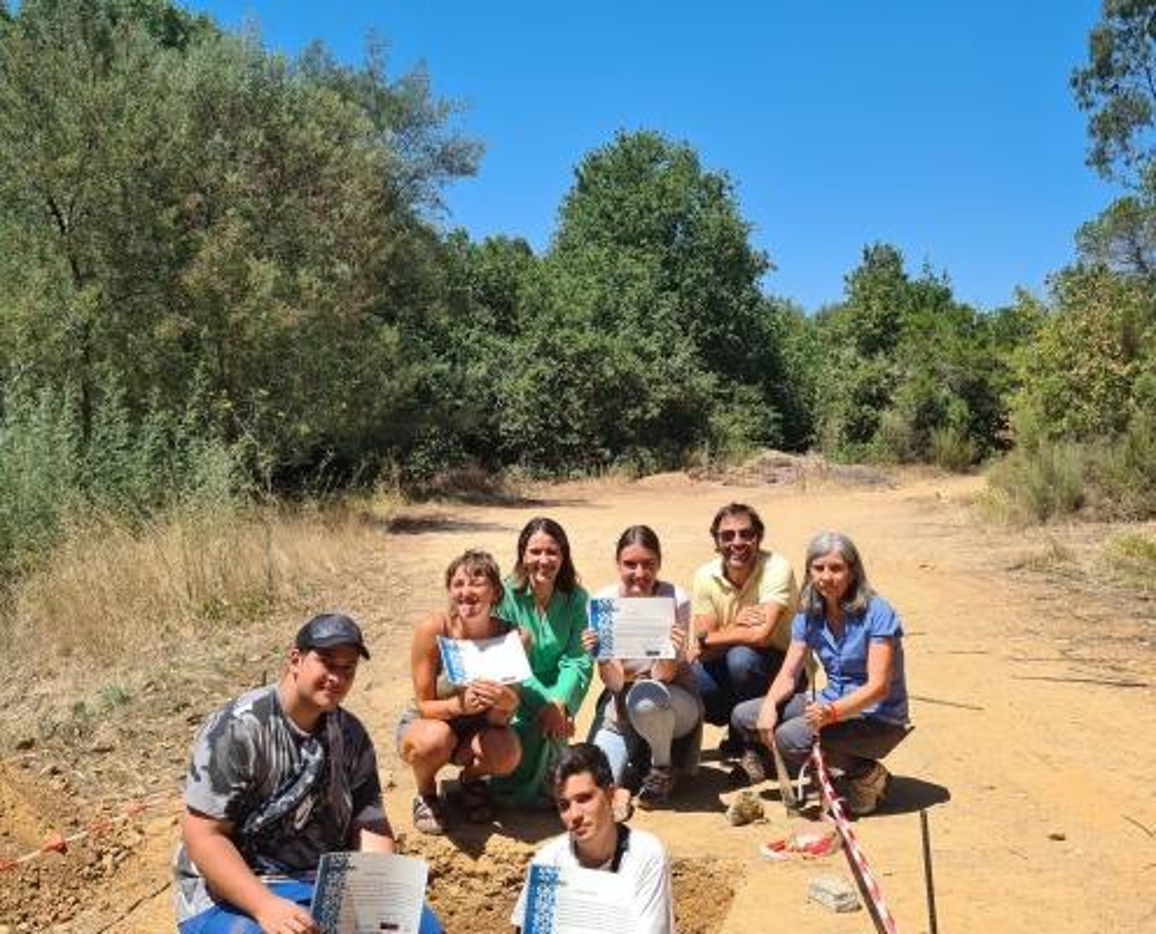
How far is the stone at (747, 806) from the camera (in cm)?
512.1
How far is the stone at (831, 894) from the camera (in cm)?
432.0
